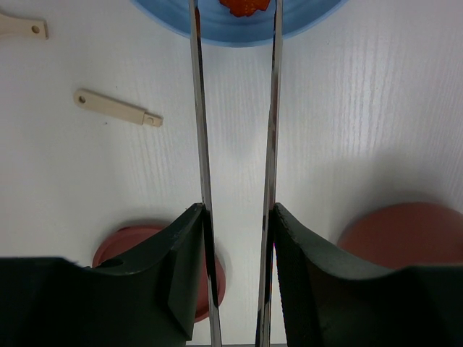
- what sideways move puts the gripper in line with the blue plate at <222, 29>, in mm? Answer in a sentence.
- To line the gripper up with the blue plate at <222, 29>, it needs to move 11 mm left.
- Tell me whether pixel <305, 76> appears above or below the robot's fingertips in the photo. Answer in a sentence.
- In the photo, pixel <305, 76> is above the robot's fingertips.
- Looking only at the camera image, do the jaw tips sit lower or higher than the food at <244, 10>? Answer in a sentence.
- The jaw tips are lower in the camera image.
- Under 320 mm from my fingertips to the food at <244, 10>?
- yes
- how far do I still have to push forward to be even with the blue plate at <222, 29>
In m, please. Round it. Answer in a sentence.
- Only counting the approach direction, the blue plate at <222, 29> is forward of the fingertip plane by 0.12 m.
